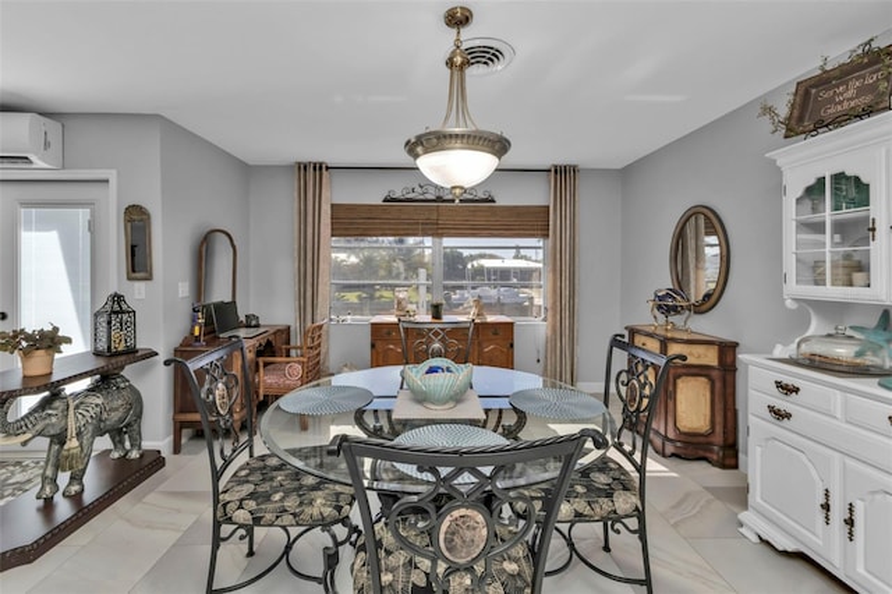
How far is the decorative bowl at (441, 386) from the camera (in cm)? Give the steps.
Endpoints: (403, 381), (472, 381)
Real size ≈ 29.6 cm
Size in pixels = 472 - 403 = 69 px
Focal length ≈ 430 px
Distance from the camera = focal length · real size / size in pixels = 430 · 29.6 / 69 = 184.5 cm
